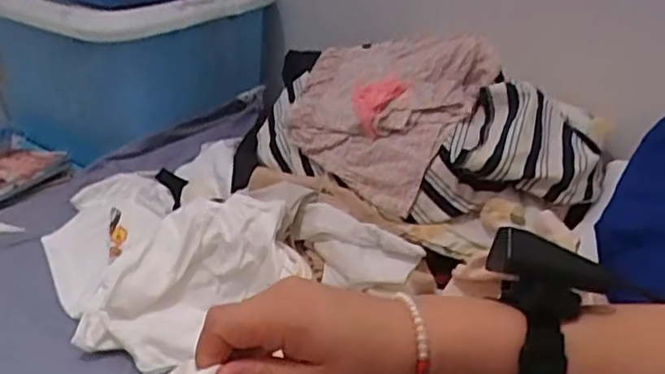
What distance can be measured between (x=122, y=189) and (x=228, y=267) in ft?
1.143

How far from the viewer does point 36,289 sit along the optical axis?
2.766 ft

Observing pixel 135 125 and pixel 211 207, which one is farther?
pixel 135 125

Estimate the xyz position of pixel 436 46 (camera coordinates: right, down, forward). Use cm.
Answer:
(15.6, -21.1, 95.3)

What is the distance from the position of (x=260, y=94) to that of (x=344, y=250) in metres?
0.639

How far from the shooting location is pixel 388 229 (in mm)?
865

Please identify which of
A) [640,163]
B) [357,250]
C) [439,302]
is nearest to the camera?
[439,302]

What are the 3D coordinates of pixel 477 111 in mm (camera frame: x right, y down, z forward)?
(205, -106, 895)

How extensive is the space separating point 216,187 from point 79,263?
24.2 cm

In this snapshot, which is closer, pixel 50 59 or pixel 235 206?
pixel 235 206

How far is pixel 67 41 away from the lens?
113.7cm

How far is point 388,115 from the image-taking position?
0.914m

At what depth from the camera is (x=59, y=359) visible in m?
0.727

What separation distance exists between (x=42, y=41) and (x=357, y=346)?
106.7cm

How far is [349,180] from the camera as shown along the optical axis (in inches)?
36.06

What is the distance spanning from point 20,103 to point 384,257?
3.304 feet

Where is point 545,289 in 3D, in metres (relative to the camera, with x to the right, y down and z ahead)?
(0.127, 0.061, 0.378)

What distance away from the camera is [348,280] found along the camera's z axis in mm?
824

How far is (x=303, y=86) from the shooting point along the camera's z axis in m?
1.063

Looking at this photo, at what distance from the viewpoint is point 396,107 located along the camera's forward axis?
91.9 centimetres

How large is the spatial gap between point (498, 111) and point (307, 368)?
634 millimetres

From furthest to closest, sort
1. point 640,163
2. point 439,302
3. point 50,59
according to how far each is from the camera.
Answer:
point 50,59 → point 640,163 → point 439,302

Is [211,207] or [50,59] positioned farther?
[50,59]
